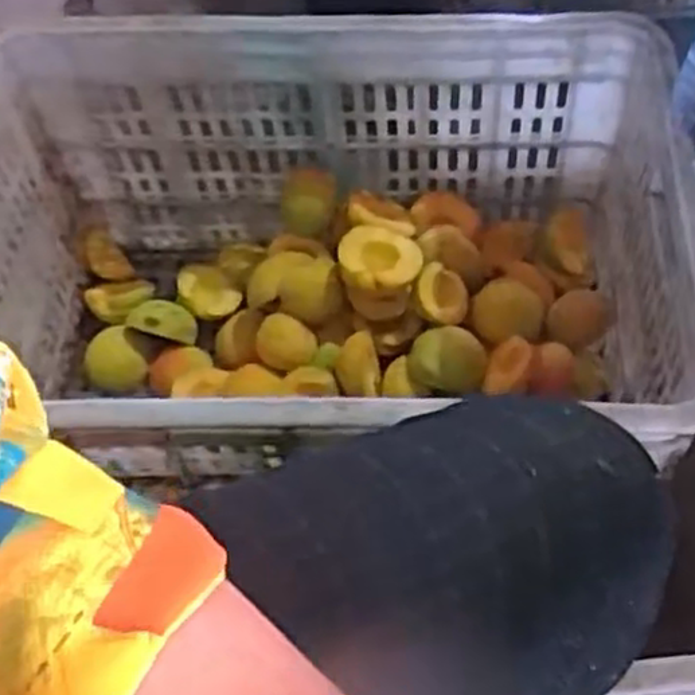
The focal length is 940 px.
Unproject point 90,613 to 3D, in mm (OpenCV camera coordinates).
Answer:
(-66, 69, 246)

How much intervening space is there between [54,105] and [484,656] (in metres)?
0.60

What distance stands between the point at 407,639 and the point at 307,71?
1.654ft

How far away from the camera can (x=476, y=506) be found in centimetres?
36.1

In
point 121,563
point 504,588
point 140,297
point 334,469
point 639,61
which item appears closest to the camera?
point 121,563

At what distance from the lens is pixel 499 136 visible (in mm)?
788

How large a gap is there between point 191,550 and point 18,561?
1.91 inches

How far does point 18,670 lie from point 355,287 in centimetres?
54.8

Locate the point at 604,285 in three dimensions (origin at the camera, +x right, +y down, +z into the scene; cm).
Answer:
(22.3, -5.4, 80.6)

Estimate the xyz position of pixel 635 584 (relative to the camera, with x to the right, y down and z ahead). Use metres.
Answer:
(0.121, 0.099, 0.388)

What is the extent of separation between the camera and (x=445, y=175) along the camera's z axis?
0.83m

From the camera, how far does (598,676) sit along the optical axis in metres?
0.39

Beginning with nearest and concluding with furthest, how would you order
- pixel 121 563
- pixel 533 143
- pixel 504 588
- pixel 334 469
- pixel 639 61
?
pixel 121 563 → pixel 504 588 → pixel 334 469 → pixel 639 61 → pixel 533 143

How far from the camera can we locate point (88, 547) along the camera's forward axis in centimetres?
25.7

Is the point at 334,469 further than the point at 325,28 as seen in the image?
No

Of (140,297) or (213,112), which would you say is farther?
(140,297)

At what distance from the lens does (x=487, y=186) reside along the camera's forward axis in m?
0.83

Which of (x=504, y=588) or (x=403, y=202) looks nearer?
(x=504, y=588)

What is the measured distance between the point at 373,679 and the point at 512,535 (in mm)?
82

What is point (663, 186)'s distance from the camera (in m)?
0.68

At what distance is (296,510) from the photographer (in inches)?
15.12

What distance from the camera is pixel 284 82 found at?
2.488 ft

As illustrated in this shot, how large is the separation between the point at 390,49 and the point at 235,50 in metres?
0.12
